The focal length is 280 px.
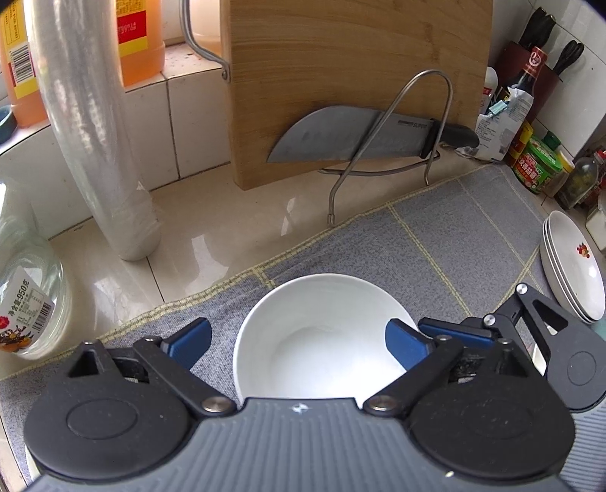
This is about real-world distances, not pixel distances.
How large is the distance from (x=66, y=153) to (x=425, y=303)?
0.284 meters

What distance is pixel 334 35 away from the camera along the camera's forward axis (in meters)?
0.145

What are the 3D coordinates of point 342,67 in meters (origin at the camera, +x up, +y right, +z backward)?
(0.130, 0.030, -0.164)

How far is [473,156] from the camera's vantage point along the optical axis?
1.270 ft

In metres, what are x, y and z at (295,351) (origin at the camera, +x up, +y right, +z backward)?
(-0.061, -0.002, -0.170)

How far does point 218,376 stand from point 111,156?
15.2 centimetres

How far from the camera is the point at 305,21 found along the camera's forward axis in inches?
5.11

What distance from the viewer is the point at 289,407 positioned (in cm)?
5.6

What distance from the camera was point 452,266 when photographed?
25.7cm

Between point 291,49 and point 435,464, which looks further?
point 291,49

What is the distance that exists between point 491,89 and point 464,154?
14.1 centimetres

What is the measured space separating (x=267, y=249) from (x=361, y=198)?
4.51 inches

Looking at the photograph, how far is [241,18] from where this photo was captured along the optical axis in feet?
0.365

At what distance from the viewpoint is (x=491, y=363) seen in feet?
0.231

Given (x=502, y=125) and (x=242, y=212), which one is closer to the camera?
(x=242, y=212)

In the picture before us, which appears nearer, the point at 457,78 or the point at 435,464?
the point at 435,464

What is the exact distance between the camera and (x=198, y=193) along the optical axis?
249 millimetres

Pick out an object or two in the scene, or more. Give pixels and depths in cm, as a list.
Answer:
- grey mat [436, 242]: 27.0 cm
- plain white bowl [318, 337]: 17.5 cm
